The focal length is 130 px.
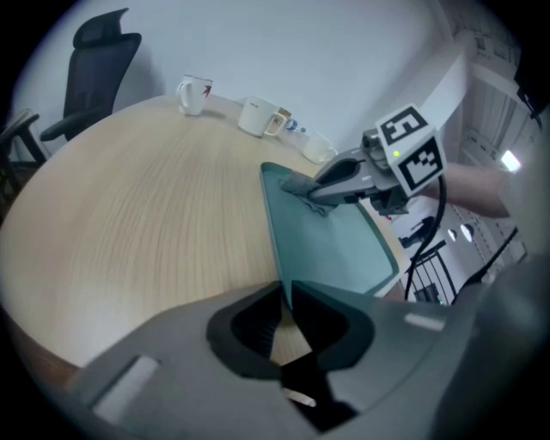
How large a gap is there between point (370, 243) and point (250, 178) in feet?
0.961

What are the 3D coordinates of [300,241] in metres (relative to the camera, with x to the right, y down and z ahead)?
(0.028, 0.030, 0.162)

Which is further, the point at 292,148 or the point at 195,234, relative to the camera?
the point at 292,148

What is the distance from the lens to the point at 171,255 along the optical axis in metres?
0.080

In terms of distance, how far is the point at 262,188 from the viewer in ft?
0.616

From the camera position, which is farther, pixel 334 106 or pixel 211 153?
pixel 334 106

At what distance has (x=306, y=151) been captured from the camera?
0.410m

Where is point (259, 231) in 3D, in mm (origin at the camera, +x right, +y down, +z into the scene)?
(-20, 14, 139)

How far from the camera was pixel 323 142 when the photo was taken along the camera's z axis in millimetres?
370

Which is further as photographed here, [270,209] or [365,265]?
[365,265]

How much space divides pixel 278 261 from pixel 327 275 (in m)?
0.072

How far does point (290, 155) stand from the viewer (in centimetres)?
35.9

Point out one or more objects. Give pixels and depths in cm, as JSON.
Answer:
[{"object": "tray", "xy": [335, 253], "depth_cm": 18.1}, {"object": "cloth", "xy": [303, 186], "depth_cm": 20.1}]

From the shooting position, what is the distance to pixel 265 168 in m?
0.223

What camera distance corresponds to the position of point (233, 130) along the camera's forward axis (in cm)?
28.4

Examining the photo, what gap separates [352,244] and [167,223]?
271mm

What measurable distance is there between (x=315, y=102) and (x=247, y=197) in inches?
37.71

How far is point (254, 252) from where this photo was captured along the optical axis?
121 millimetres
